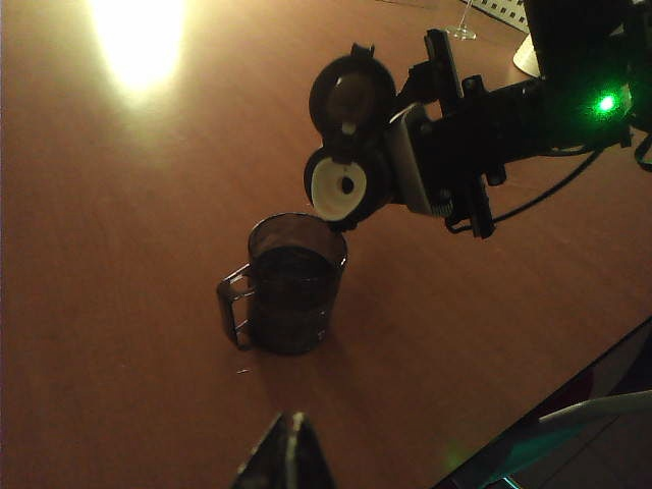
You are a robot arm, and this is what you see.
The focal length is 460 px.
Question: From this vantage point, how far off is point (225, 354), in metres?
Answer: ~0.397 m

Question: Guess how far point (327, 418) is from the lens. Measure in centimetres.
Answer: ~36.8 cm

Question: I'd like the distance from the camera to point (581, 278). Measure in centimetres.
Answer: ~53.4 cm

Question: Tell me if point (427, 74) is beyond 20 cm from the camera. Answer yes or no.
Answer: yes

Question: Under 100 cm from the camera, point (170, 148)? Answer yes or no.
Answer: yes

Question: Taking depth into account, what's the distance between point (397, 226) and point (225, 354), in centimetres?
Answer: ~25.9 cm

